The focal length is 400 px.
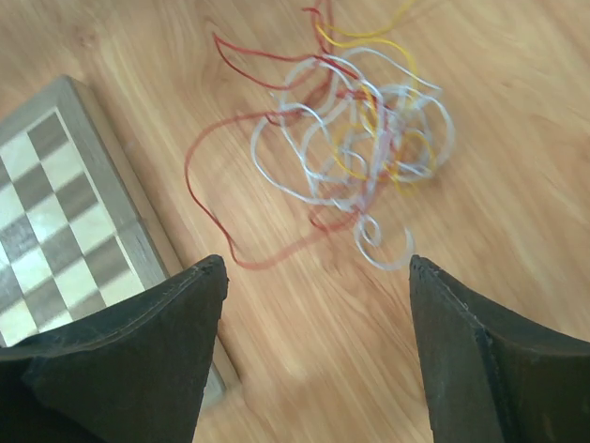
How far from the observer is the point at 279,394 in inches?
11.77

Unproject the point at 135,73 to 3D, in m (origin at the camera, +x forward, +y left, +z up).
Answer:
(0.353, 0.135, 0.126)

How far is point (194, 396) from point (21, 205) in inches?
11.87

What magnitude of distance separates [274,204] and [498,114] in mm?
175

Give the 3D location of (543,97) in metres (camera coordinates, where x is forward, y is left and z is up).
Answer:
(0.262, -0.172, 0.086)

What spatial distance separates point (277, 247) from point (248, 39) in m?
0.169

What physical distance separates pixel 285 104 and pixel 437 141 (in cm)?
11.9

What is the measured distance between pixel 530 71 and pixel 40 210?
38.5cm

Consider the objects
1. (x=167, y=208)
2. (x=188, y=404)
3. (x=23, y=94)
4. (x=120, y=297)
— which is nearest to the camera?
(x=188, y=404)

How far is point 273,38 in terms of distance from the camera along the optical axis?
32.1 cm

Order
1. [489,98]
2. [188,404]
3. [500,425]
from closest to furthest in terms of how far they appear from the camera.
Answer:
[500,425]
[188,404]
[489,98]

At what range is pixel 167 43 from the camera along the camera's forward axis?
1.139 ft

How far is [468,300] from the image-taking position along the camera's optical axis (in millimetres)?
95

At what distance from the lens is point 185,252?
32.8 cm

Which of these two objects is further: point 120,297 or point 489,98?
point 120,297

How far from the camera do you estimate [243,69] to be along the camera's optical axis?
326 mm

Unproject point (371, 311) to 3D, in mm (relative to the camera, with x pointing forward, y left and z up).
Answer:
(284, -56, -64)

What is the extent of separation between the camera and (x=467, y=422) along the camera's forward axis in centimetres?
8.2

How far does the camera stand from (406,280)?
0.279 metres

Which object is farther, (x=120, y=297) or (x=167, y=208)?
(x=167, y=208)

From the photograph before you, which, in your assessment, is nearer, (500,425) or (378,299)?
(500,425)

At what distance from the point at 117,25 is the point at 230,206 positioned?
0.195 meters

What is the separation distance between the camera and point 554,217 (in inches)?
10.04
